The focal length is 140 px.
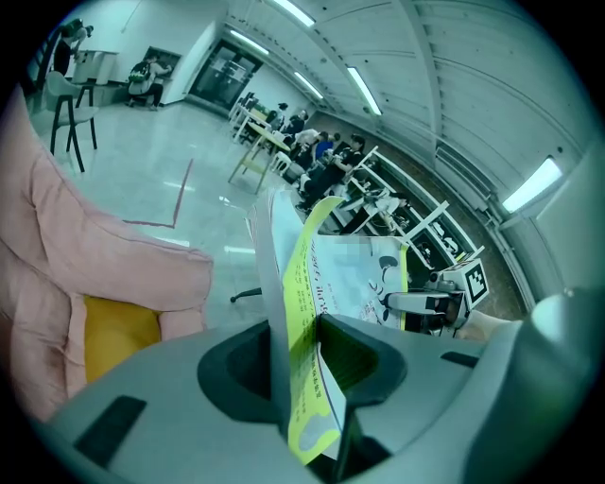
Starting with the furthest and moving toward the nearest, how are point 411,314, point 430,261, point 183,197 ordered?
point 430,261 → point 183,197 → point 411,314

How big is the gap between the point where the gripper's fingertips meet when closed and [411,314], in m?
0.211

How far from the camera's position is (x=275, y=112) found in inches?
112.60

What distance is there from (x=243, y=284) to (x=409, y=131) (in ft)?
14.385

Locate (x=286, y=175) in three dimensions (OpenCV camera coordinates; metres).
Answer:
(-0.334, -1.575, 3.106)

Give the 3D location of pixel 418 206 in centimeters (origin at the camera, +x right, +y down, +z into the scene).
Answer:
(260.1, -81.8, 259.9)

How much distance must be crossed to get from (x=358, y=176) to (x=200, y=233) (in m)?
3.655

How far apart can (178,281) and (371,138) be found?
5.082m

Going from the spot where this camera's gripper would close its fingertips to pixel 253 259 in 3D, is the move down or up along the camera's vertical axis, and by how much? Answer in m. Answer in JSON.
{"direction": "down", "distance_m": 0.083}

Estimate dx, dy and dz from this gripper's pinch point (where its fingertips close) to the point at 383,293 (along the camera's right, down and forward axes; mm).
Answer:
(117, 24, 83)

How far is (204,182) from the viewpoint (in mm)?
1309

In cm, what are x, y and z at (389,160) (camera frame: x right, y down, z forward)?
(233.0, -218.9, 308.5)

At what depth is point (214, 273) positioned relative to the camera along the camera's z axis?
2.778ft

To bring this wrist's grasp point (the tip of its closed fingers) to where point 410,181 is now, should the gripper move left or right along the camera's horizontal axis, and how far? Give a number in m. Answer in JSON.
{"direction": "right", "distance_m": 2.204}

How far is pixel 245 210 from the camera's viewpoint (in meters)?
1.486

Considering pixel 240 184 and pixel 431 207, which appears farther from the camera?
pixel 431 207

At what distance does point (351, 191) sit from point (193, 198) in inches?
132.65

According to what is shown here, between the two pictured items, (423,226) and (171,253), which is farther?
(423,226)

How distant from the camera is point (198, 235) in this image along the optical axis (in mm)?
928

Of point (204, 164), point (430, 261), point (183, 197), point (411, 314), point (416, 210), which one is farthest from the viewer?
point (416, 210)

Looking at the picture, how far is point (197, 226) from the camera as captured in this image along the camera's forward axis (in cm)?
96.4

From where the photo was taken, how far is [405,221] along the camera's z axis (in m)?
2.377

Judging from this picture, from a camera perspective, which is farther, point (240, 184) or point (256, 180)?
point (256, 180)

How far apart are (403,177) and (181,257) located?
11.897 ft

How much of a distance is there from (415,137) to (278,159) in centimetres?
328.9

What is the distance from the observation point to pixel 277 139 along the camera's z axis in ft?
4.992

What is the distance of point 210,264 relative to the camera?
0.289 meters
